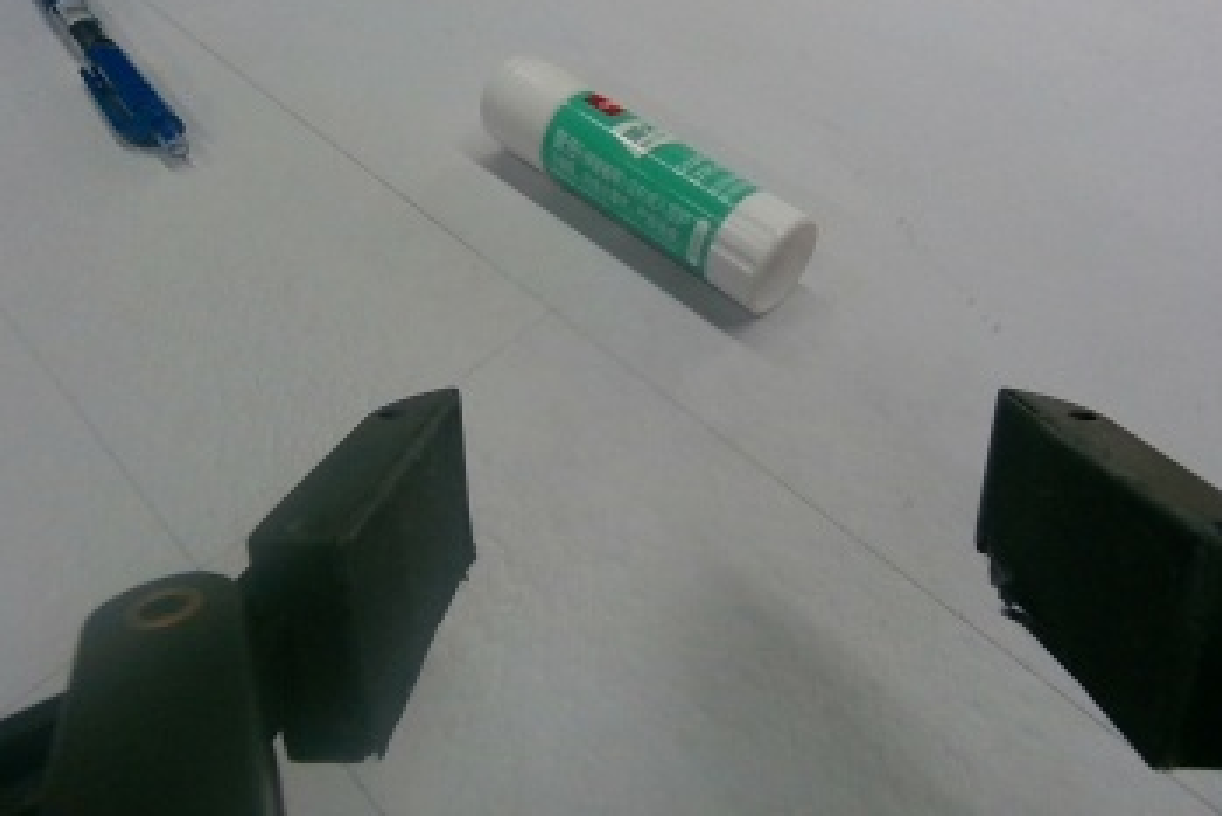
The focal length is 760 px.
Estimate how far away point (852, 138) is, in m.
0.230
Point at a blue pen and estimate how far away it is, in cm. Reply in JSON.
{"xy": [145, 124], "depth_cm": 21.6}
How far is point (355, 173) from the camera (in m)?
0.216
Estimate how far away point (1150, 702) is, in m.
0.072
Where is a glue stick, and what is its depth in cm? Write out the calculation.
Pixel: (723, 225)
Opposite edges: (619, 218), (671, 135)
Size in the image = sqrt((671 - 619)^2 + (218 - 135)^2) = 98 px
True size ≈ 2.4 cm
Depth = focal length * true size / size in the image = 760 * 2.4 / 98 = 18.6 cm
